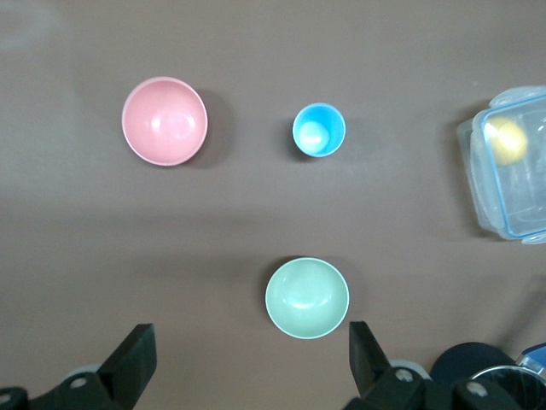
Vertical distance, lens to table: 569 mm
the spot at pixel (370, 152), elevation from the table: 0 mm
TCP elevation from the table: 411 mm
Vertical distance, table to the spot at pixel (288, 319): 25 mm
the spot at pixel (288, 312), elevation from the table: 18 mm
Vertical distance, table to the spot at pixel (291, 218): 0 mm
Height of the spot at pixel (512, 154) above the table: 36 mm
